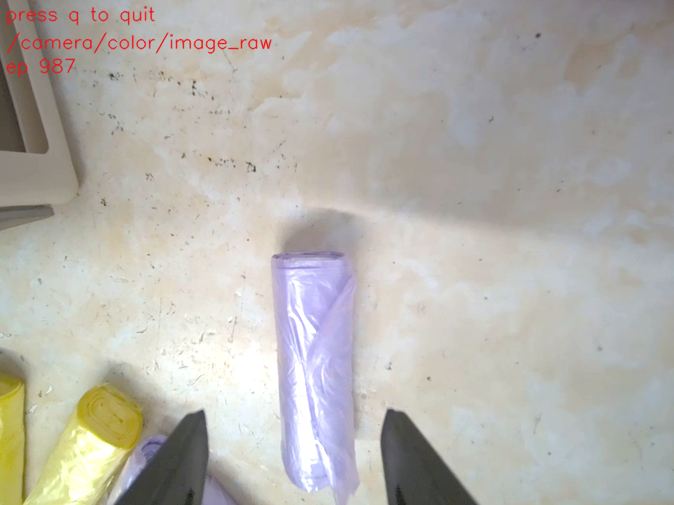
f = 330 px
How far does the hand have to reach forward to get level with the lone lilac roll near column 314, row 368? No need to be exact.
0.04m

